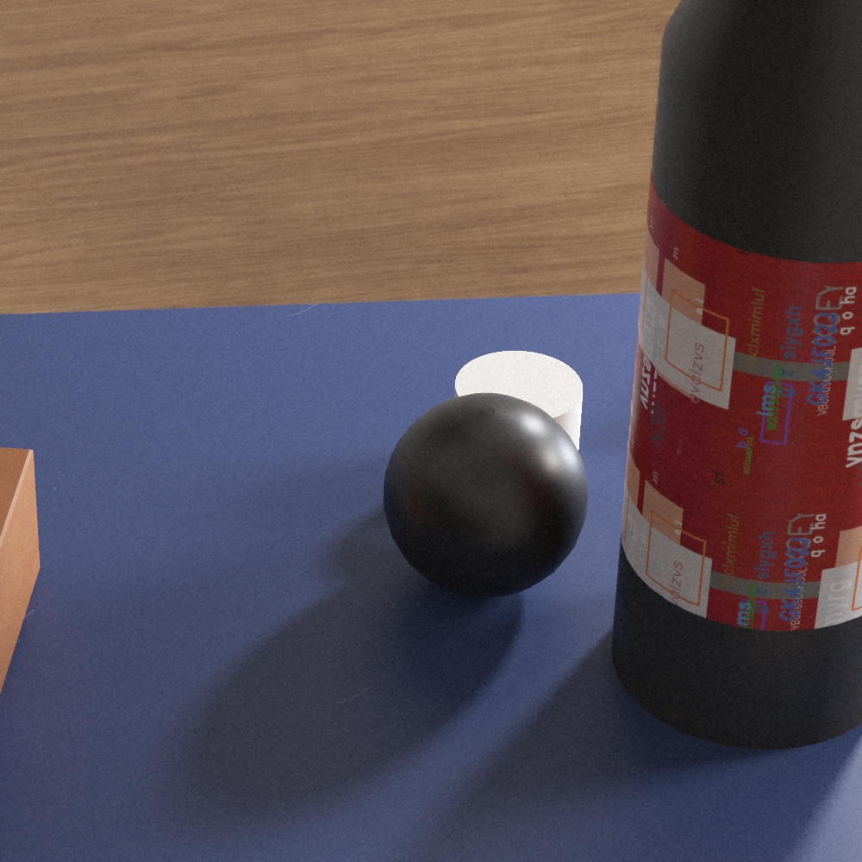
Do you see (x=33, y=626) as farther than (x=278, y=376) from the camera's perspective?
No

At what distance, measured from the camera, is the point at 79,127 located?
392.2cm

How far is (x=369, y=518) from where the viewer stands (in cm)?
85.3

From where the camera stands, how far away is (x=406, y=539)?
80.2cm

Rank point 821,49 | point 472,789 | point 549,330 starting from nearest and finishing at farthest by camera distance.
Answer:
point 821,49, point 472,789, point 549,330

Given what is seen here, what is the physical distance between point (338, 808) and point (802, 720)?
0.124 m

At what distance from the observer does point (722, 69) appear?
0.676 m

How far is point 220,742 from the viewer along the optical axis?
770mm

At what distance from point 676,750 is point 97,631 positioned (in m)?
0.162

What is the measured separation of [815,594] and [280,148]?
3186mm

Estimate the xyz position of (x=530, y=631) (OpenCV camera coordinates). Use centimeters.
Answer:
(2.7, 5.5, 81.2)

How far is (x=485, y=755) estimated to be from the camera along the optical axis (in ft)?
2.524

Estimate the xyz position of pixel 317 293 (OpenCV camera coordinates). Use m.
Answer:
(-0.139, -0.168, 3.601)

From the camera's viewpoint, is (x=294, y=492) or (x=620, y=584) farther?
(x=294, y=492)

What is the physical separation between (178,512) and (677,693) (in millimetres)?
165

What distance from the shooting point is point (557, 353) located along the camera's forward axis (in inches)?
36.49

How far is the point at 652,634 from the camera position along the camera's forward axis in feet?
2.530
